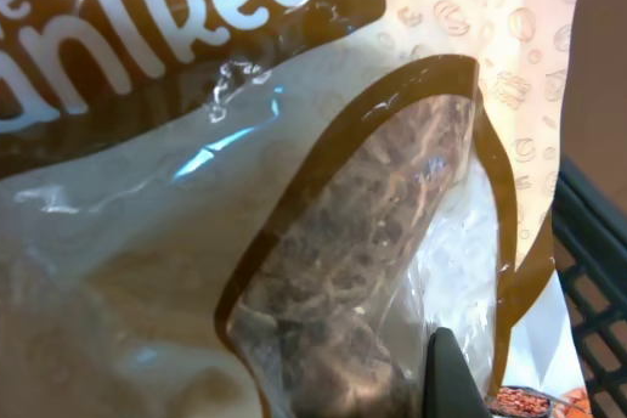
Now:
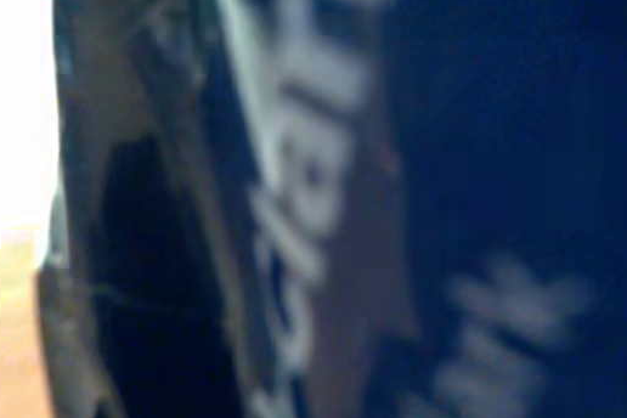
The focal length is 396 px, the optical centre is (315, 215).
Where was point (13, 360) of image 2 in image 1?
out of view
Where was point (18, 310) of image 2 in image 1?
out of view
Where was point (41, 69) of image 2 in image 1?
out of view
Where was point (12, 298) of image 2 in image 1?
out of view
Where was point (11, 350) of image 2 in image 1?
out of view
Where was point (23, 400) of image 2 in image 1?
out of view
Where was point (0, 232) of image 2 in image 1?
out of view
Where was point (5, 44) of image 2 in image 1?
out of view
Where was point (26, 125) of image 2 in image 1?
out of view
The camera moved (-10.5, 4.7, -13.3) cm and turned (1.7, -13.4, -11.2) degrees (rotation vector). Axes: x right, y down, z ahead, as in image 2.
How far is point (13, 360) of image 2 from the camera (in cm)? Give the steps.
Match in image 1: out of view, so can't triangulate
Estimated depth ≈ 46.0 cm
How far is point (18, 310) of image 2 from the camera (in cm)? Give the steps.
Match in image 1: out of view, so can't triangulate
Estimated depth ≈ 49.4 cm
